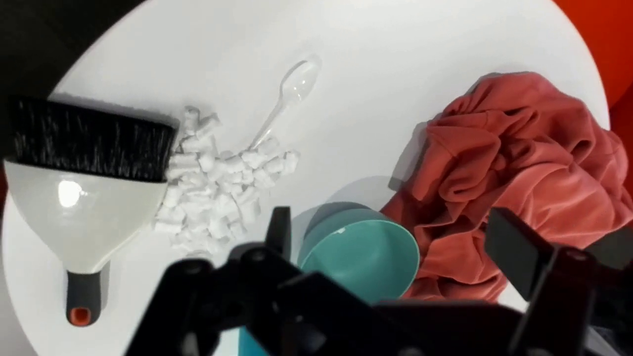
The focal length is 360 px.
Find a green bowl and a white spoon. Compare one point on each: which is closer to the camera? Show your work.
Green bowl: pixel (359, 247), depth ≈ 55.2 cm
White spoon: pixel (299, 78), depth ≈ 40.4 cm
Depths: 40.4 < 55.2
Closer: white spoon
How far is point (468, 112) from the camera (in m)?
0.483
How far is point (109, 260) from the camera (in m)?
0.448
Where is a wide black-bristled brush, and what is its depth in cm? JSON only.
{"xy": [86, 167], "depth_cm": 36.6}
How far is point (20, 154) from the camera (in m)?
0.345
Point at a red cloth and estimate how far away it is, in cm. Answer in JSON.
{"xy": [521, 155], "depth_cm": 46.5}
